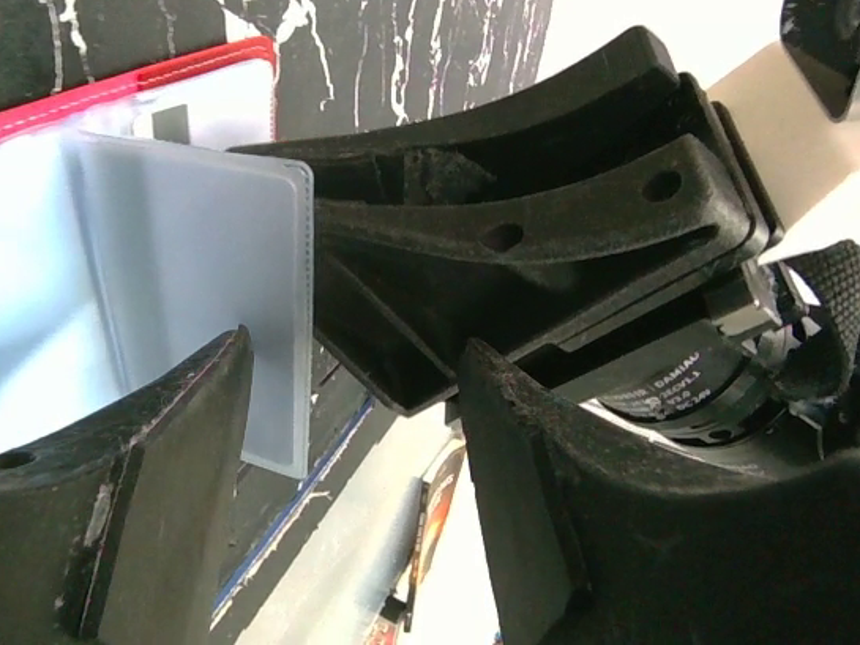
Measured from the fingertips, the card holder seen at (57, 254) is 7.1 centimeters away.
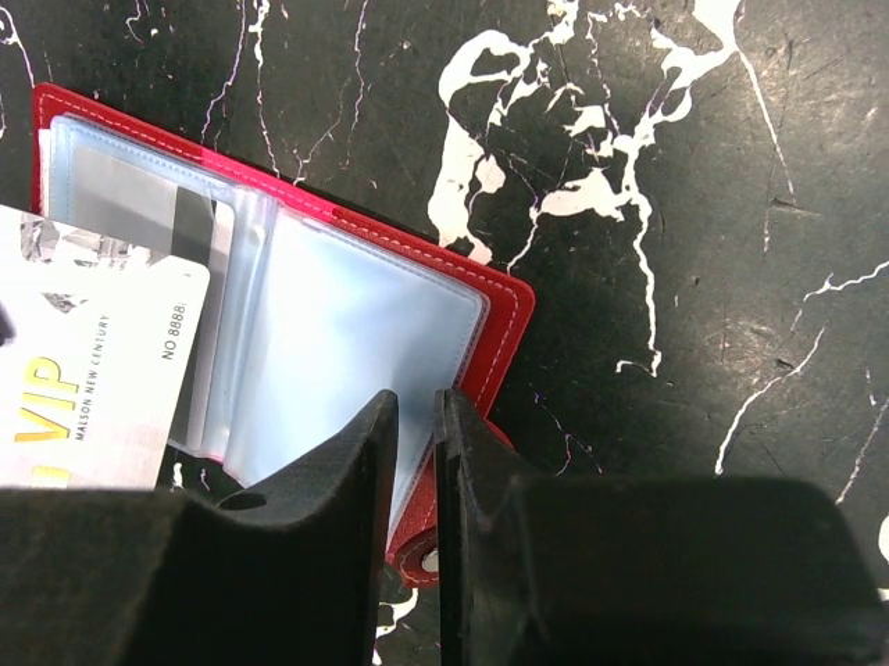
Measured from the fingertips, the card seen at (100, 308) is 8.3 centimeters away.
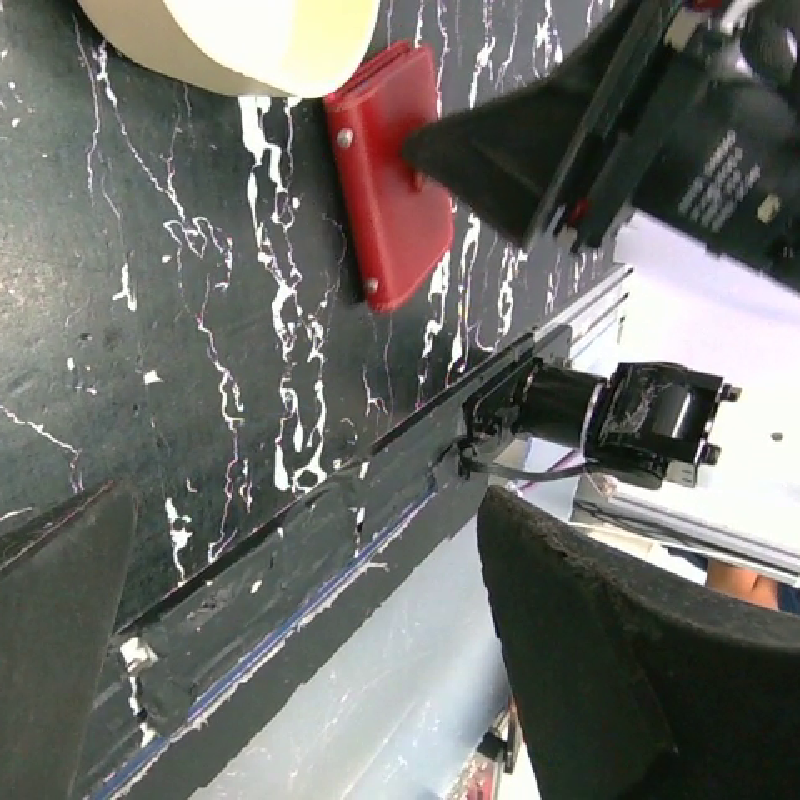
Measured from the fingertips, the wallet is 19.5 centimeters away.
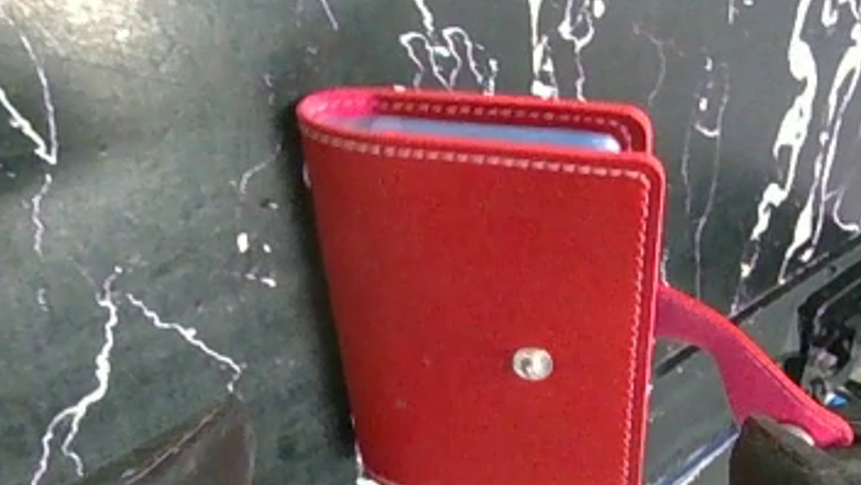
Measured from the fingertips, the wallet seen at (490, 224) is 5.7 centimeters away.
